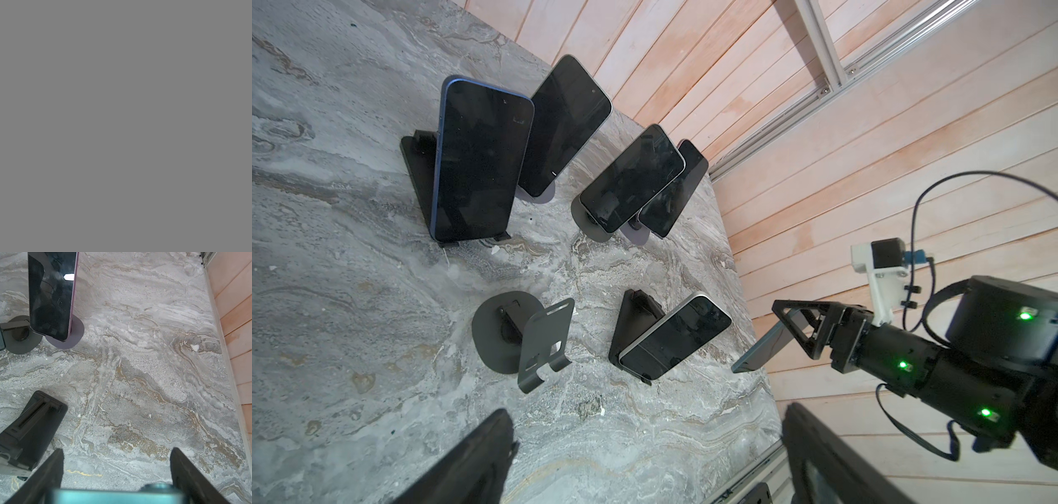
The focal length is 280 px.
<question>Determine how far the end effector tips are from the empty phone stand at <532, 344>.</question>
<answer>20.5 centimeters.</answer>
